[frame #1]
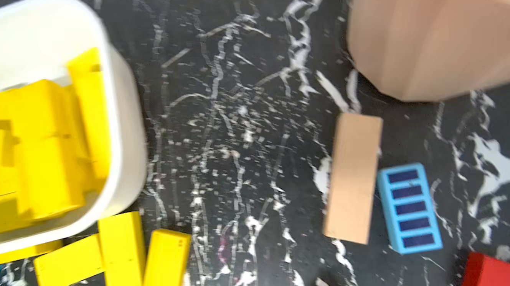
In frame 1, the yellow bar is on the left.
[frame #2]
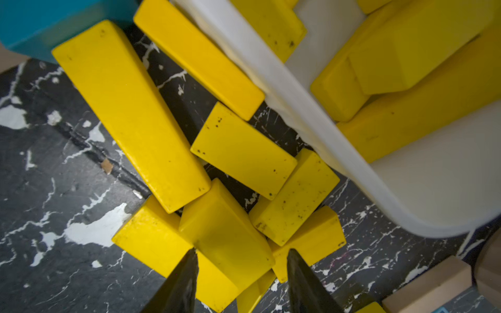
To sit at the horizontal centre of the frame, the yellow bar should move right.
